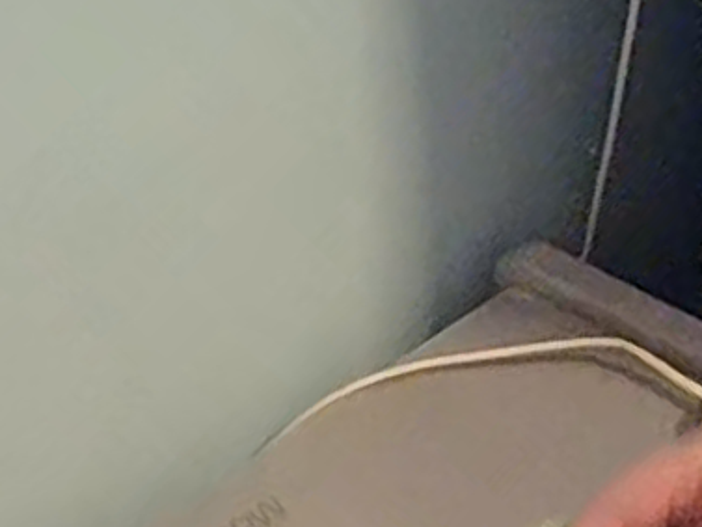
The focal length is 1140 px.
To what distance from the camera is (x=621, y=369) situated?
0.649 m

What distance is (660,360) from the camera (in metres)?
0.644

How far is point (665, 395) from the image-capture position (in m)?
0.634

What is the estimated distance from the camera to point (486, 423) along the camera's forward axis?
2.123 feet

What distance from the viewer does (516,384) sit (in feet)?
2.161

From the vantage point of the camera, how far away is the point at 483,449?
2.090 feet

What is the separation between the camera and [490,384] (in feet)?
2.167

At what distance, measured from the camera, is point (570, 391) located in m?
0.649
